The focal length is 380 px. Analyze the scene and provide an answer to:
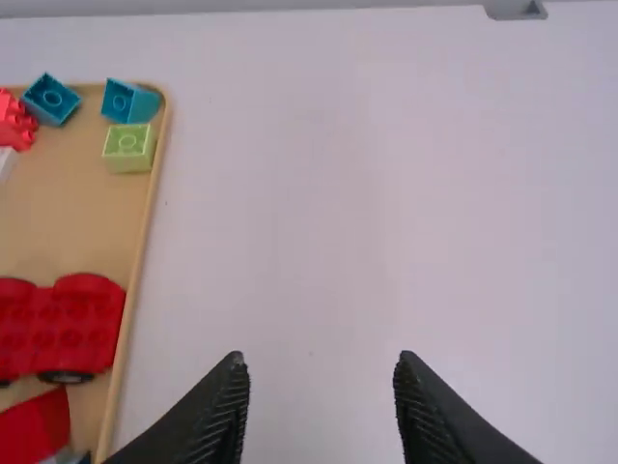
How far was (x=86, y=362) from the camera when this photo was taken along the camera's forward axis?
0.206 metres

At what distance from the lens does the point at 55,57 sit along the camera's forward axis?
37.3 cm

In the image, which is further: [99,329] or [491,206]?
[491,206]

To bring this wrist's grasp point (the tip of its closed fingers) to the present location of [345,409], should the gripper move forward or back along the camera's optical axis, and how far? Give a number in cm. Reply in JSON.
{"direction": "forward", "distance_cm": 12.4}

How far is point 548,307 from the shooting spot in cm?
24.9

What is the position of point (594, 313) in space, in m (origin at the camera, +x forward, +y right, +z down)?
(0.247, 0.183, 0.052)

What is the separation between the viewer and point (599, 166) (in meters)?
0.307

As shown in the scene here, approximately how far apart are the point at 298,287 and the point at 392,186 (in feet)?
0.364

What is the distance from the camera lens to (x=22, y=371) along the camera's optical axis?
0.678ft

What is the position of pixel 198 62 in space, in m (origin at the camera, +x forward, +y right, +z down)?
(0.370, -0.117, -0.171)

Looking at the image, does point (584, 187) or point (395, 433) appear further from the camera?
point (584, 187)

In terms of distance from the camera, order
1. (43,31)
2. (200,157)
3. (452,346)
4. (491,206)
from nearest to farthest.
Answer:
(452,346) < (491,206) < (200,157) < (43,31)

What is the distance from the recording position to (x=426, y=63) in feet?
1.215

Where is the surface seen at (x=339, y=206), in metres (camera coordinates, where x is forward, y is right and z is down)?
(0.287, 0.017, -0.022)

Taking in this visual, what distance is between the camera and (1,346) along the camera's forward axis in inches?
8.26

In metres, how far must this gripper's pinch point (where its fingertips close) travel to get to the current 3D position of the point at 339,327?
0.150

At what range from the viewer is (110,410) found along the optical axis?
0.210 m

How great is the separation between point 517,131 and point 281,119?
206mm

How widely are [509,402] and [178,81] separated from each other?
0.372m

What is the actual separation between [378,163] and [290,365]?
0.171 m

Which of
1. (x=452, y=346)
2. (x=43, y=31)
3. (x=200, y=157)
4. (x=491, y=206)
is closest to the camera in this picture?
(x=452, y=346)

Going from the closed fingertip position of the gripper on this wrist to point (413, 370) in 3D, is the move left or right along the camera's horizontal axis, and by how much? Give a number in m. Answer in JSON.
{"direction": "right", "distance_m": 0.020}

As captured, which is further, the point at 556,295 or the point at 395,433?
the point at 556,295

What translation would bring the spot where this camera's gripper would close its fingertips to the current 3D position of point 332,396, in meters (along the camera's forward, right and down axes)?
(0.127, 0.009, 0.061)

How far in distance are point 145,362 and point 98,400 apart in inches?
1.24

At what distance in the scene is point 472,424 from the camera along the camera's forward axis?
0.060 meters
